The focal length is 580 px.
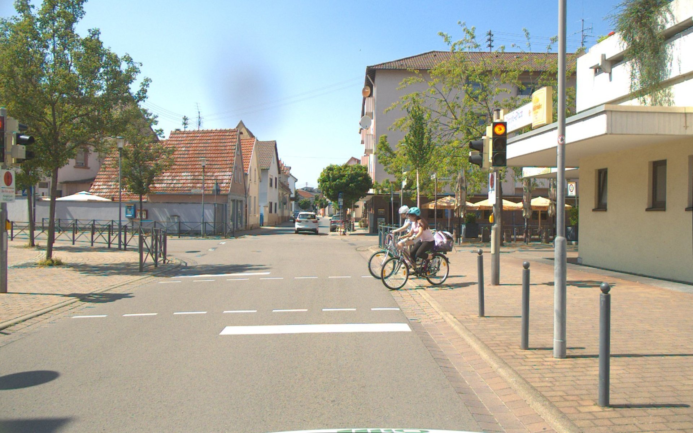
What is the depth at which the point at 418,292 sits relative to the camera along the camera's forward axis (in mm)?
10428

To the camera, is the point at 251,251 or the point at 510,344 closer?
the point at 510,344

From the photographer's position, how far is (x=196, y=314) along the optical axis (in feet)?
28.4

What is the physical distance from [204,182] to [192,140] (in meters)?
4.67

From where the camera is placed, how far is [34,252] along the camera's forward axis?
22358mm

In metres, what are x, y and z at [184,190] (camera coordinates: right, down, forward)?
(-12.32, -1.60, 42.91)

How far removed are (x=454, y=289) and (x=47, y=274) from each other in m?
9.95

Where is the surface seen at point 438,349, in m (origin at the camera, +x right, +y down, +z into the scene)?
(0.96, 1.44, 6.45)

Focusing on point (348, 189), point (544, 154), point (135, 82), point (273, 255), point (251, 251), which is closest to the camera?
point (544, 154)

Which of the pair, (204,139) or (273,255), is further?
(204,139)

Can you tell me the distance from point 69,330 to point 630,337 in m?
6.99

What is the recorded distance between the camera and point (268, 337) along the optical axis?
707 centimetres

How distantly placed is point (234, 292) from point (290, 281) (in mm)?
1830

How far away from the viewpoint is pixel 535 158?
15.9m

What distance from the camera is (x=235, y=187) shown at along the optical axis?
4460 cm

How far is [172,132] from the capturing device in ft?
154

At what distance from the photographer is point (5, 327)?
25.8 ft

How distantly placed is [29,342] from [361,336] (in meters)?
4.07

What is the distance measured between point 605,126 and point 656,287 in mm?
2832

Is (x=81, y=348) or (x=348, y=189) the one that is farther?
(x=348, y=189)

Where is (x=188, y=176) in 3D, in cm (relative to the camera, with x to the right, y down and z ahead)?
(-1223, -261, 4367)

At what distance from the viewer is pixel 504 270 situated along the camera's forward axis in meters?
13.5

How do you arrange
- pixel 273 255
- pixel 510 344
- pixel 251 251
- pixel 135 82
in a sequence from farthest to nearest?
pixel 251 251 > pixel 273 255 > pixel 135 82 > pixel 510 344
